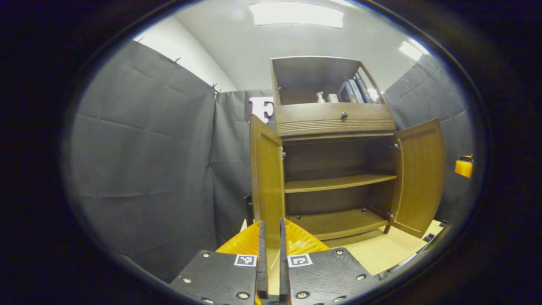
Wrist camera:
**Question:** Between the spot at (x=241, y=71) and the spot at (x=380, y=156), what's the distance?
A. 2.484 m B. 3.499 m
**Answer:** A.

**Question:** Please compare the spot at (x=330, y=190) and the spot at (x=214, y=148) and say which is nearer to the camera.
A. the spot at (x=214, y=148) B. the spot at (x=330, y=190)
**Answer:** B.

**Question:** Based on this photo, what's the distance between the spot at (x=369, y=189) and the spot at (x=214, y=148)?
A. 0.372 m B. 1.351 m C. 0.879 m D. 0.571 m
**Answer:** B.

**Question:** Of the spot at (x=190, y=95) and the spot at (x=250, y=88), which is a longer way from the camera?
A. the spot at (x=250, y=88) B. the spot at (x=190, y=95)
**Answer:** A.

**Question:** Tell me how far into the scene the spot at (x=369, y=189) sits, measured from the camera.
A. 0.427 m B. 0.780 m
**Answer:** B.

